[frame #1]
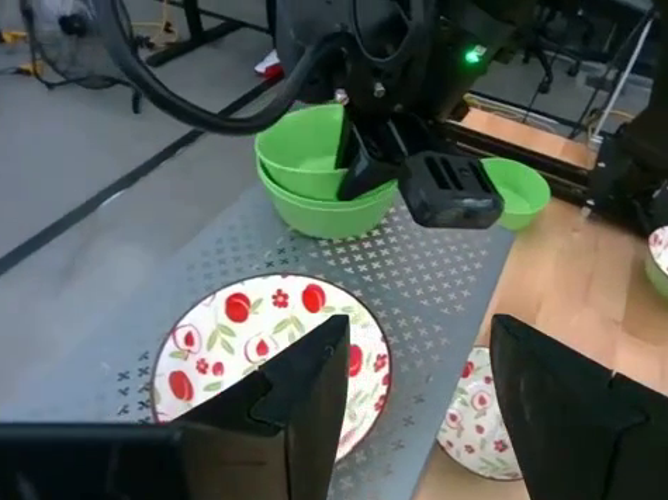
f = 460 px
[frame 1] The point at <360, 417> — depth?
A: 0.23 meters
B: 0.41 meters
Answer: A: 0.23 meters
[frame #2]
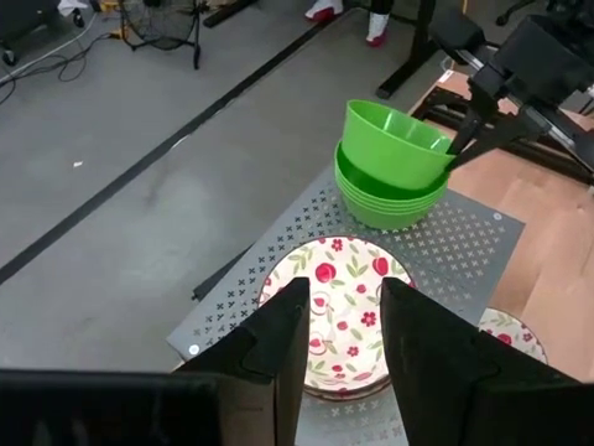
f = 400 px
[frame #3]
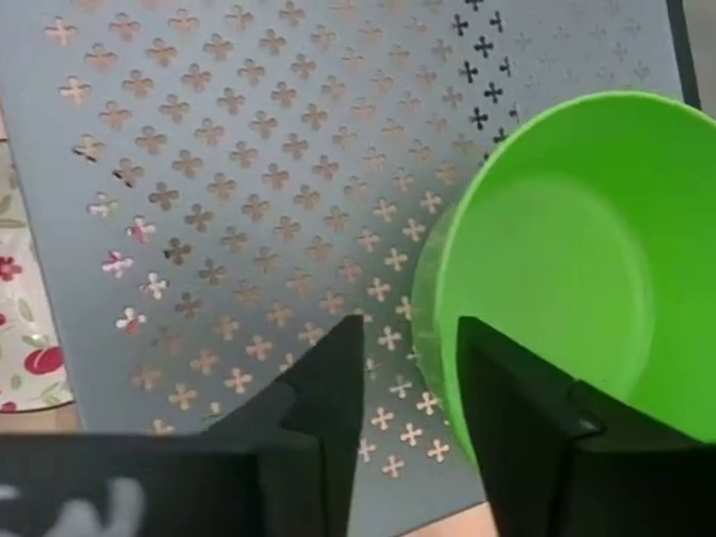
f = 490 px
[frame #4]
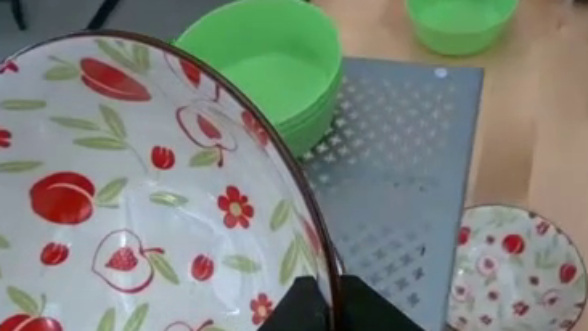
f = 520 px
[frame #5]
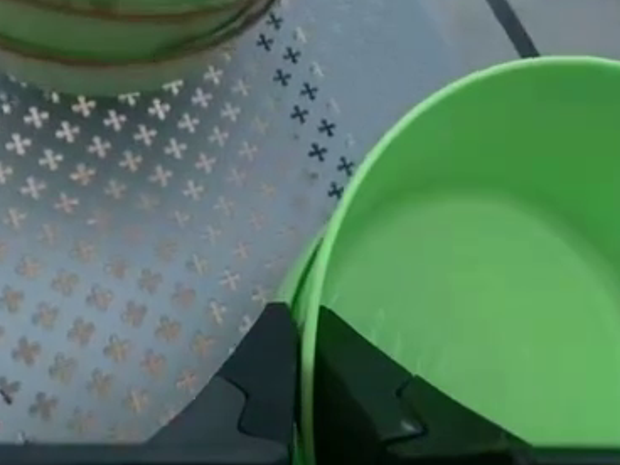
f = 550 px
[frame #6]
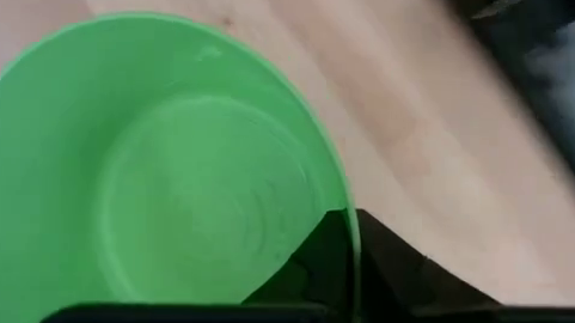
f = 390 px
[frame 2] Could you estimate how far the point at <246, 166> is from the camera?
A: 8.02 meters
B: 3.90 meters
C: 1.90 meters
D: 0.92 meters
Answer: C: 1.90 meters
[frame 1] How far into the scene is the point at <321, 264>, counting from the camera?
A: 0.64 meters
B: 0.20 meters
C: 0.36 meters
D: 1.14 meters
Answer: C: 0.36 meters
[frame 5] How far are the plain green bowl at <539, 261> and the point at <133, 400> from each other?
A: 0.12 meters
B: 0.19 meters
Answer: A: 0.12 meters
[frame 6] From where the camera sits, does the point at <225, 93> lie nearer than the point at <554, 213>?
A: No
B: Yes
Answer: B: Yes
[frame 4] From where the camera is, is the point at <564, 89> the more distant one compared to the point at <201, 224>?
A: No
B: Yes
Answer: B: Yes
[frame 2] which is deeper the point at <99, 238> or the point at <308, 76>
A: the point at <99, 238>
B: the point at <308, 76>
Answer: B: the point at <308, 76>
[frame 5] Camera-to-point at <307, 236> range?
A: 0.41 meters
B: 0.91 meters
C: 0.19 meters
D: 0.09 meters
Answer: C: 0.19 meters
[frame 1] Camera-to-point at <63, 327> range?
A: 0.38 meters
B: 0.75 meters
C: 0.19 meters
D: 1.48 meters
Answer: D: 1.48 meters
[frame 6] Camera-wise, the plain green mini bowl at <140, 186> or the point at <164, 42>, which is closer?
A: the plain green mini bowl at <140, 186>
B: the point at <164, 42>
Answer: B: the point at <164, 42>
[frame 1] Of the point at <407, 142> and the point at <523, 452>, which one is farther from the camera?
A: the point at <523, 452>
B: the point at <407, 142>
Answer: B: the point at <407, 142>
